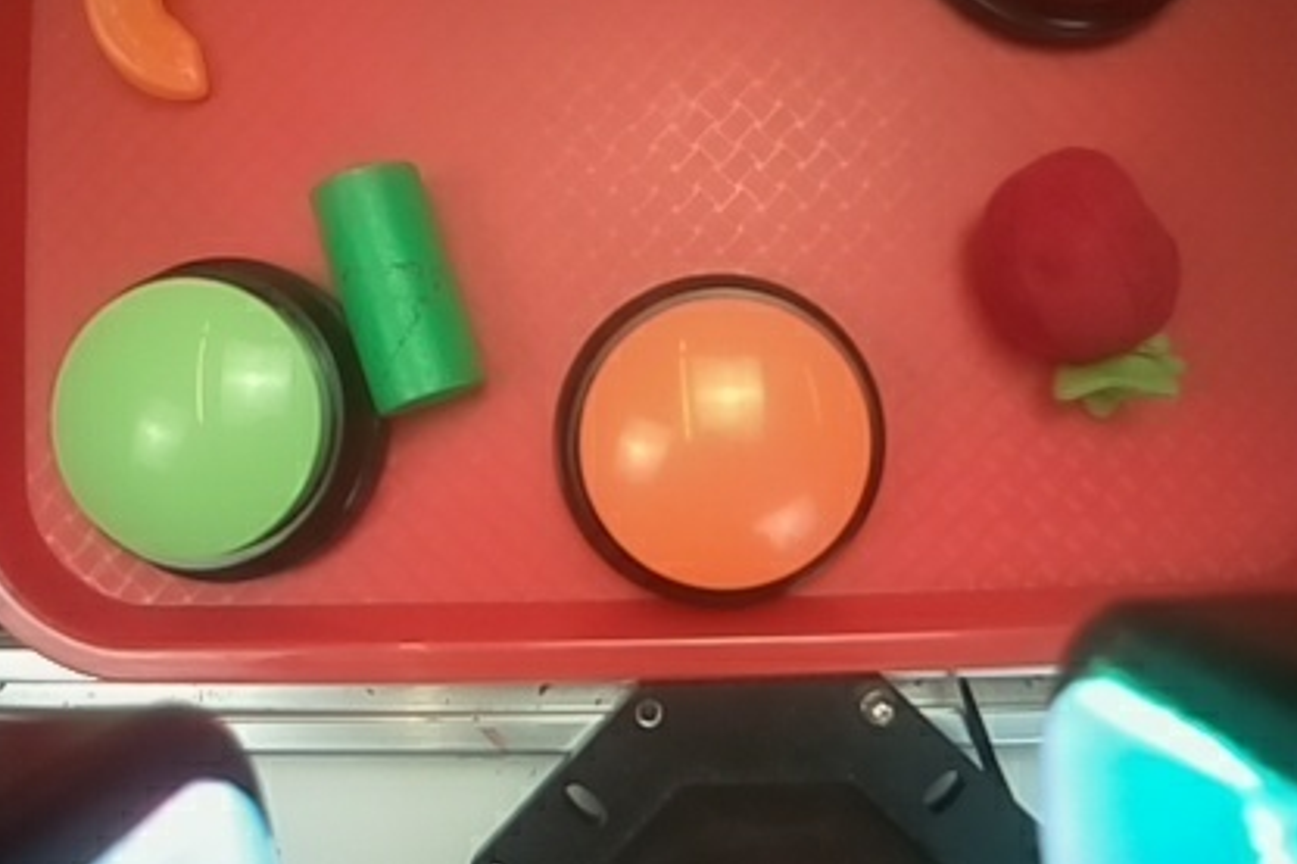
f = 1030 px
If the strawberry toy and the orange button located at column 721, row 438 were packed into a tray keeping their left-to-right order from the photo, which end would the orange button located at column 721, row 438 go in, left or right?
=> left
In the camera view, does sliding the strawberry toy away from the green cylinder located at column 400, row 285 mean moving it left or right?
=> right
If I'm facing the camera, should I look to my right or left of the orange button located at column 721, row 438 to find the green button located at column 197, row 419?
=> right
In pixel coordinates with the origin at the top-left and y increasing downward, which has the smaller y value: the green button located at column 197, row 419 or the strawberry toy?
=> the strawberry toy
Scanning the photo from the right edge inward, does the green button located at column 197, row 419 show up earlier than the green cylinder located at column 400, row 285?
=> no
